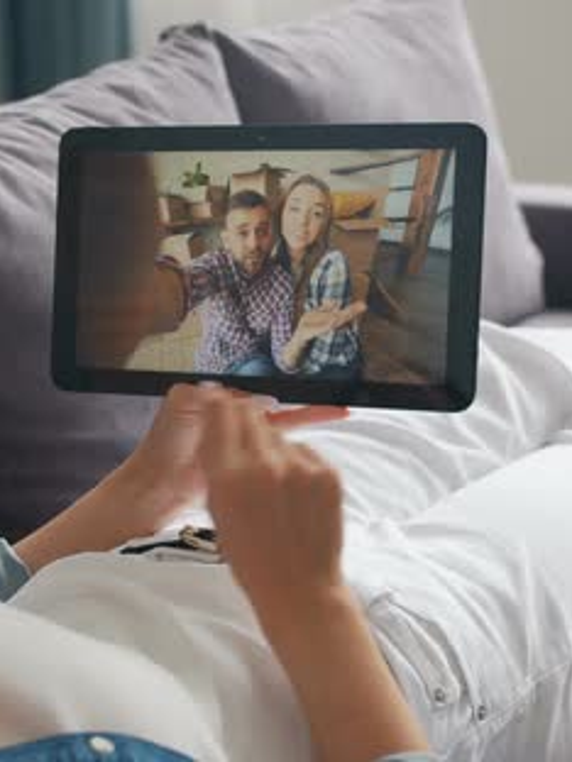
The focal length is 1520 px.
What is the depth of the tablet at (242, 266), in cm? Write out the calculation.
Edge pixels: (53, 261), (483, 261)
True span ~ 28.9 cm
Span in the image = 483 - 53 = 430 px
Distance = focal length * true span / span in the image = 1520 * 28.9 / 430 = 102.2 cm
